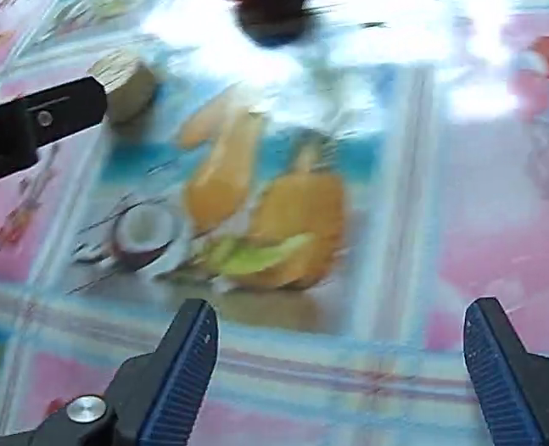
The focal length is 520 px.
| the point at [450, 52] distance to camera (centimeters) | 17.2 |
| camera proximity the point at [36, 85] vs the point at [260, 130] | point at [260, 130] |
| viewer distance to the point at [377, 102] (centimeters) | 17.6 |
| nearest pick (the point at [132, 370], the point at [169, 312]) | point at [132, 370] |
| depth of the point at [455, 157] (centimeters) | 15.2 |
